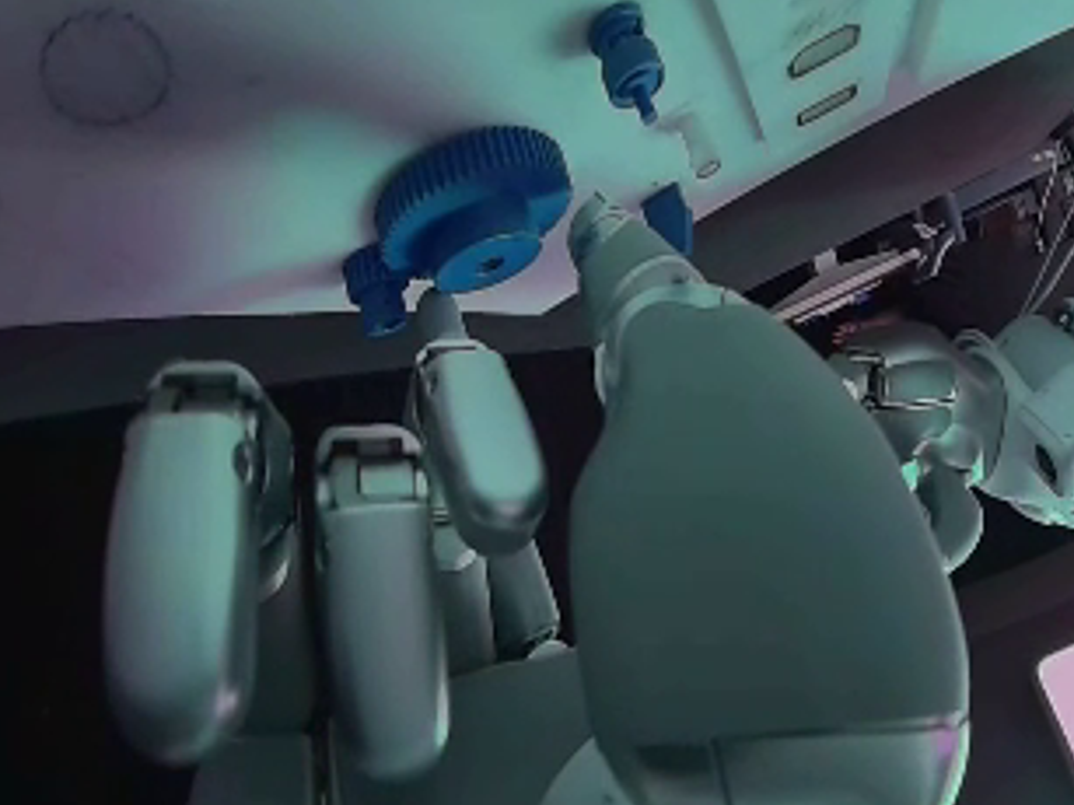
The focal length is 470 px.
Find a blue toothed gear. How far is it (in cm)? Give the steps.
Pixel: (474, 208)
Edge pixels: (381, 241), (567, 179)
Apparent size = sqrt((567 - 381)^2 + (241 - 179)^2) = 196 px
Real size ≈ 5.3 cm
Depth = focal length * real size / apparent size = 470 * 5.3 / 196 = 12.7 cm
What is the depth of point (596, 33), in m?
0.094
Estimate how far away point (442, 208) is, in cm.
11.8
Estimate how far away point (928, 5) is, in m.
0.102
